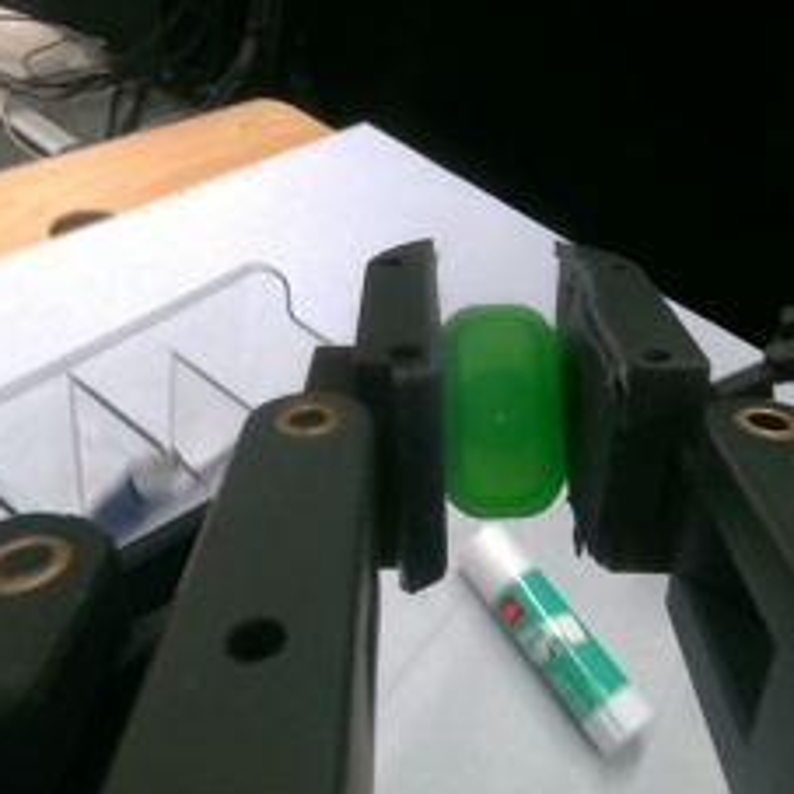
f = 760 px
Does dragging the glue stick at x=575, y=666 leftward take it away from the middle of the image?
no
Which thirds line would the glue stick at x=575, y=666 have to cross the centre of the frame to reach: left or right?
left
